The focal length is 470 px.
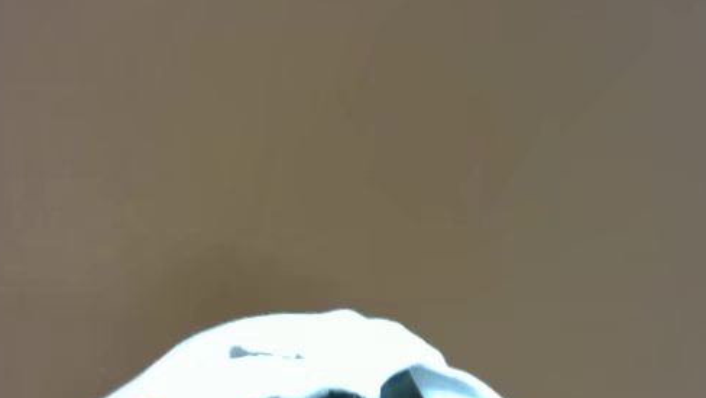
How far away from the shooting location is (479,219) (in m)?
0.357

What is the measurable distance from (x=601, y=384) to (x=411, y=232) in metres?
0.275

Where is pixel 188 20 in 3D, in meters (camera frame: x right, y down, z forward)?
(-0.096, -0.104, 0.282)

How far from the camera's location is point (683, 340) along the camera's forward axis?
1.453 ft

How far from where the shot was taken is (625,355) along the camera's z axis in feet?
1.437

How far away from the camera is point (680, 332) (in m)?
0.437

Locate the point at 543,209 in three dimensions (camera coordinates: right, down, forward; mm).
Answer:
(150, 8, 362)

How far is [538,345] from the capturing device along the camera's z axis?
41.6cm

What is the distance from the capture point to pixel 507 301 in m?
0.392

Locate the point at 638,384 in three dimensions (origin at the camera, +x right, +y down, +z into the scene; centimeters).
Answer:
(29.2, 18.9, 45.7)

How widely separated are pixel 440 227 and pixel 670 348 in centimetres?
29.3

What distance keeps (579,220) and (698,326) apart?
0.200 m

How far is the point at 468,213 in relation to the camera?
354mm

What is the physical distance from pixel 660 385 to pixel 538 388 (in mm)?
143

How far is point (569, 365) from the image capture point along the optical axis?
16.98 inches

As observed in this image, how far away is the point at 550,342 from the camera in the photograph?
417 mm
